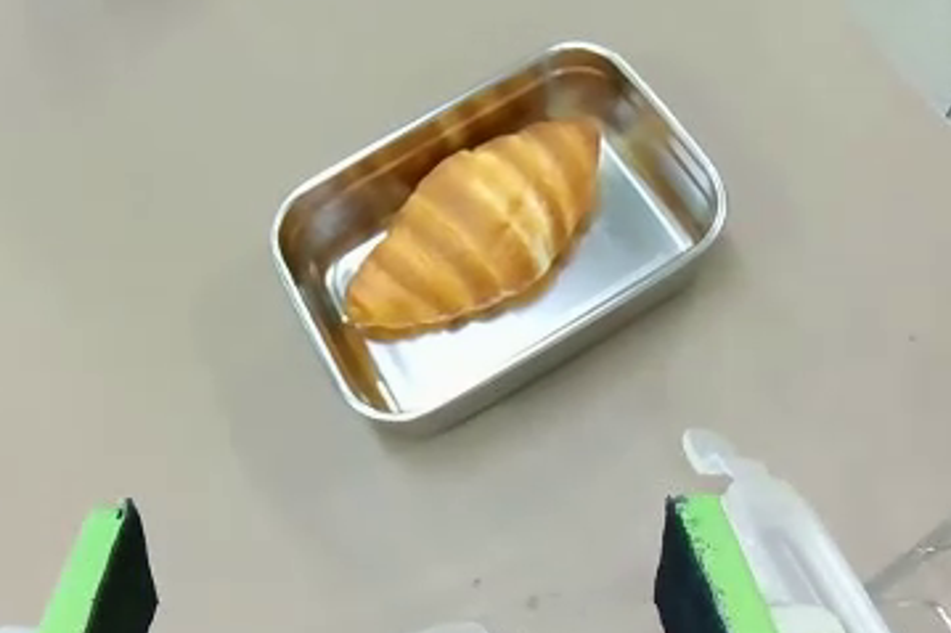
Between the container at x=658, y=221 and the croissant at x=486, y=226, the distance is 0.091 metres.
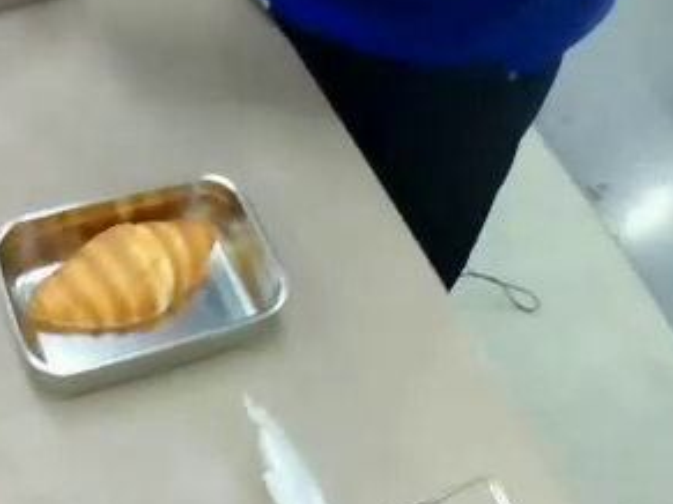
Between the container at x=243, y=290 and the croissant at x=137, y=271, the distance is 0.092 metres.
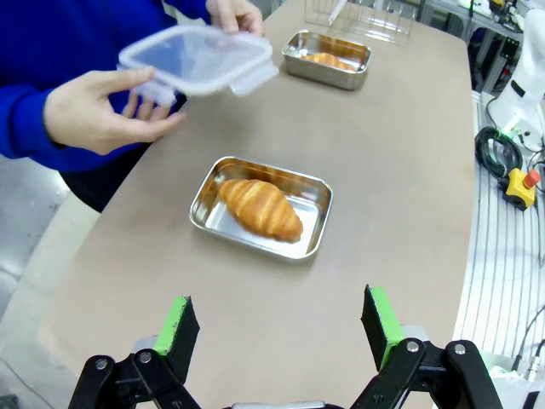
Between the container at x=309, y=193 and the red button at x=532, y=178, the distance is 0.574 metres.
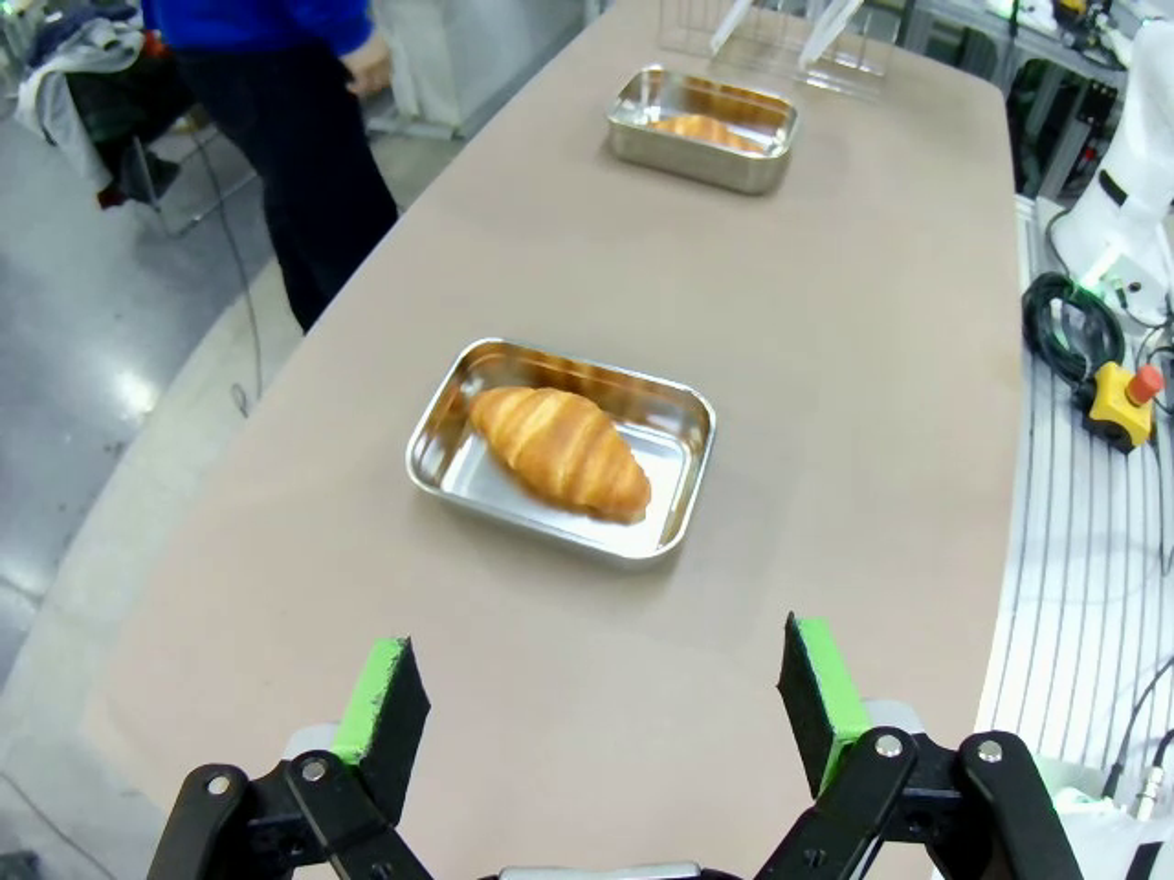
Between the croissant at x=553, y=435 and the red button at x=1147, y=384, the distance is 0.658 metres.
